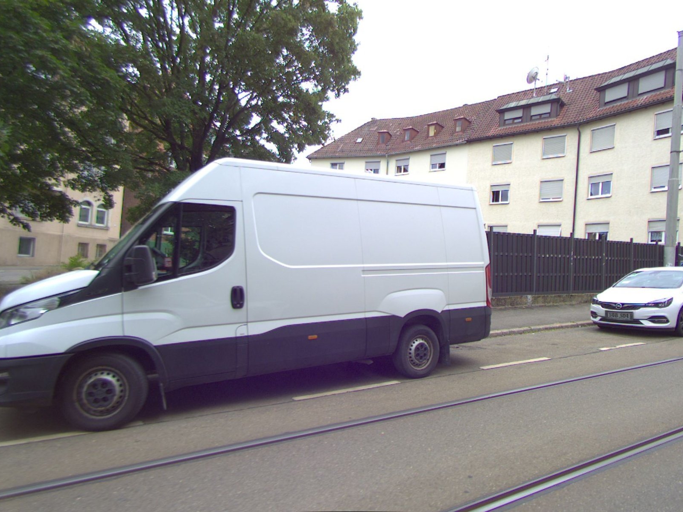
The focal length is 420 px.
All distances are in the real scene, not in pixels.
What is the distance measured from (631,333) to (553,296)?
4750 millimetres

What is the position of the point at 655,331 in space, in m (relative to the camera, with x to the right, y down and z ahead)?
(6.80, 1.58, 8.91)

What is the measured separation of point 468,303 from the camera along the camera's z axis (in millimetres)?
5921

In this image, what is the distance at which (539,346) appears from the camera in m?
7.37

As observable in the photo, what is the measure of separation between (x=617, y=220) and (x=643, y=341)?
63.7 ft

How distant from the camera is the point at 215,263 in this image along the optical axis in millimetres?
4220

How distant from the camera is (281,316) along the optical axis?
14.9 ft

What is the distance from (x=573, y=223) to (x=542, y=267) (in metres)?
15.6

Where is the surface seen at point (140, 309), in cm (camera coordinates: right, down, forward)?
(-183, 47, 387)

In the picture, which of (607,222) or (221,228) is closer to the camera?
(221,228)

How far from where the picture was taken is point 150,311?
12.8 ft

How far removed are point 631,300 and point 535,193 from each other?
825 inches

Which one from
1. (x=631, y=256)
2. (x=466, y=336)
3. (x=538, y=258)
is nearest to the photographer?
(x=466, y=336)

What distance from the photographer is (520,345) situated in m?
7.41

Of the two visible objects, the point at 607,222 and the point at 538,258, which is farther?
the point at 607,222

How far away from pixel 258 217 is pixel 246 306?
916mm

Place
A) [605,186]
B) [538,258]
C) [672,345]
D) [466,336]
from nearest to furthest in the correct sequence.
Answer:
[466,336]
[672,345]
[538,258]
[605,186]

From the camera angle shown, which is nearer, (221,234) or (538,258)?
(221,234)

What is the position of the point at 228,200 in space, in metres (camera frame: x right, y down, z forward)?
(-1.16, -0.55, 4.36)

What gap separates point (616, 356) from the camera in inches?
256

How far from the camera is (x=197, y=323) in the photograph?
13.4 feet

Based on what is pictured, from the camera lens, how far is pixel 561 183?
2682 centimetres

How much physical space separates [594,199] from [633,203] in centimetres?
231
